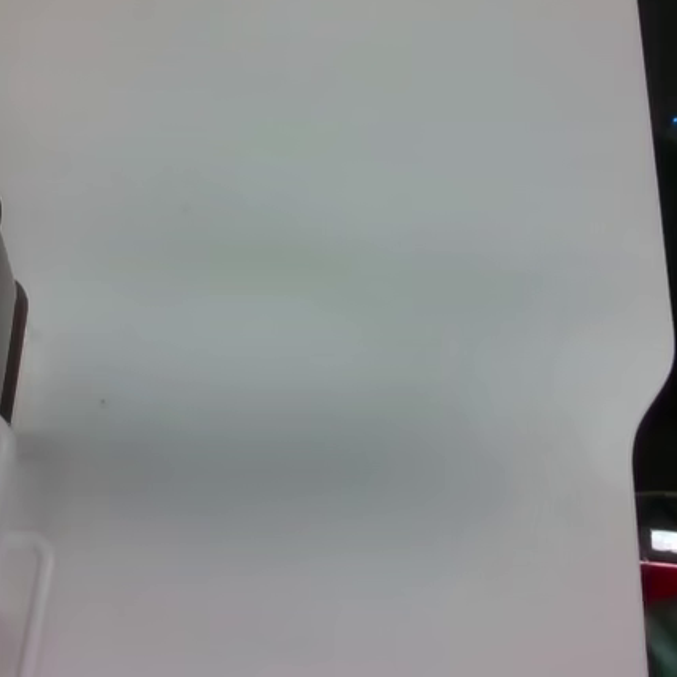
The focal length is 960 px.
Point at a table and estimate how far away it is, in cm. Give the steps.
Location: (336, 314)
Edge pixels: (30, 298), (668, 298)
Span in pixels = 668 - 30 = 638 px
True span ≈ 30.0 cm
Distance = focal length · true span / span in pixels = 960 · 30.0 / 638 = 45.1 cm
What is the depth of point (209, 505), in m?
0.405
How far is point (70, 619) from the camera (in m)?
0.383
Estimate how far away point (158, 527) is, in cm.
40.0
